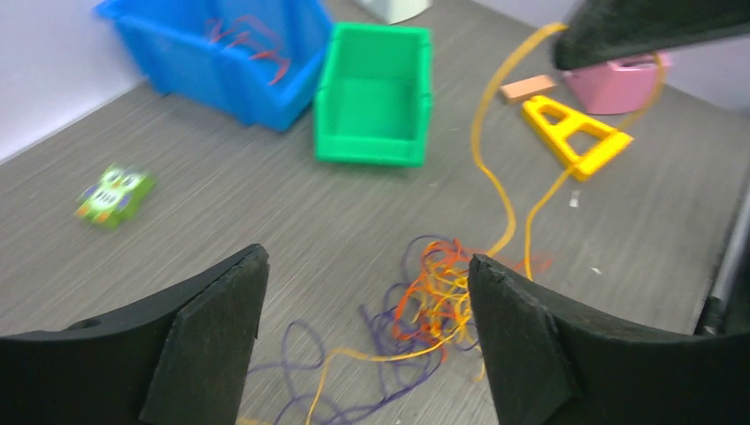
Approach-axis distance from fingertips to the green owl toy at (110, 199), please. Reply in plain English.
The forward distance from the fingertips along the tool axis to the green owl toy at (110, 199) is 192 mm.
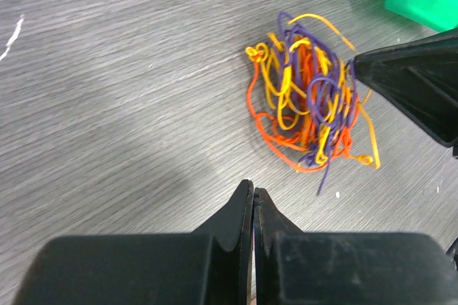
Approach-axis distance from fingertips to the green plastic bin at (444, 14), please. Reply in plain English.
The forward distance from the fingertips along the tool axis to the green plastic bin at (444, 14) is 187 mm.
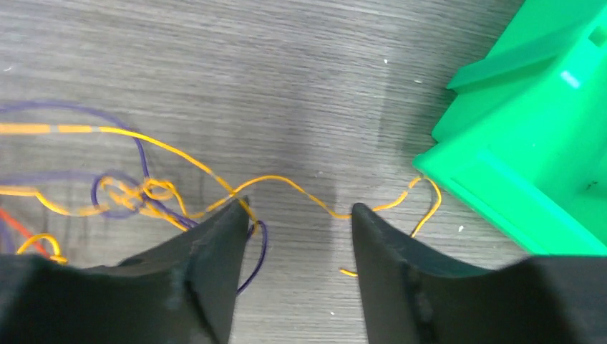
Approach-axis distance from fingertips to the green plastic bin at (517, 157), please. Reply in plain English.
The forward distance from the fingertips along the tool axis to the green plastic bin at (517, 157) is 43 mm.
